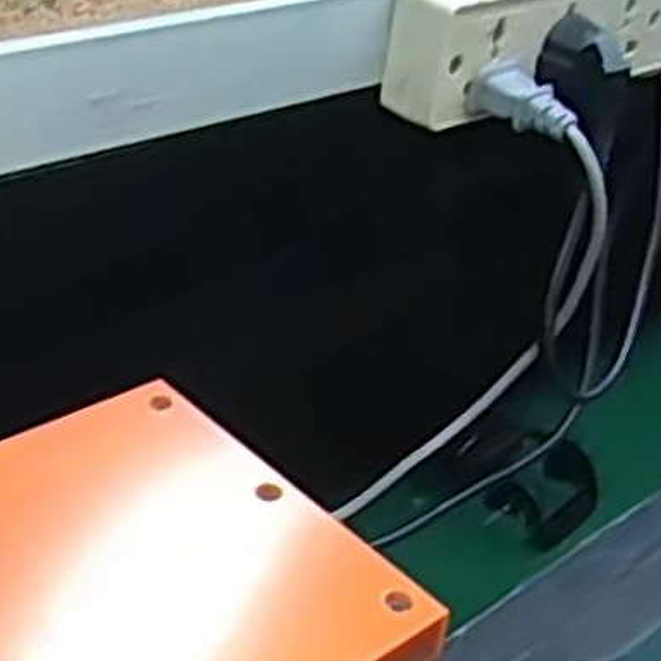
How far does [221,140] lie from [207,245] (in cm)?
7.0

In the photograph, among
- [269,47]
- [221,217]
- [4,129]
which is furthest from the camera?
[221,217]

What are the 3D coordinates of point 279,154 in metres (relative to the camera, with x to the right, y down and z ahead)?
(-0.029, -0.102, 0.681)

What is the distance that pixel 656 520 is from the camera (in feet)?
2.989

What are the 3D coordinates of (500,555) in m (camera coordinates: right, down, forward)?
(0.128, 0.169, 0.894)

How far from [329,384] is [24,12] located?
38.9cm

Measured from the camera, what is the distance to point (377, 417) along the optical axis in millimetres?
692

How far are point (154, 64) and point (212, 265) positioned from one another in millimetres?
353

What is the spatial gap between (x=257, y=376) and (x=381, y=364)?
0.330ft

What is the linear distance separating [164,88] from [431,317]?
0.275 m

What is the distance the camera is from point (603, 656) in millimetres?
763

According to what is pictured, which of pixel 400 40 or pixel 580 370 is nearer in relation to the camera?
pixel 400 40

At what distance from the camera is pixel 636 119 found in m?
0.612

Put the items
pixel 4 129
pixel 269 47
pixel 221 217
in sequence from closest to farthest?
pixel 4 129, pixel 269 47, pixel 221 217

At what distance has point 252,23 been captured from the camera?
0.416 meters

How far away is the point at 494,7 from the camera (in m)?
0.455

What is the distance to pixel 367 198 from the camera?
64.7 centimetres

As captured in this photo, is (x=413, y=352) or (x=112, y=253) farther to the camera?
(x=112, y=253)

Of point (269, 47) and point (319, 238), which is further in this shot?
point (319, 238)

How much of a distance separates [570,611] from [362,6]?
18.23 inches

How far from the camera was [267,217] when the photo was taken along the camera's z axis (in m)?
0.703

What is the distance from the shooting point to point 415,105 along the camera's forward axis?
0.463m

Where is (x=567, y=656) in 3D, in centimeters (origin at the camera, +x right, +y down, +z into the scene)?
(15.1, 20.8, 75.6)
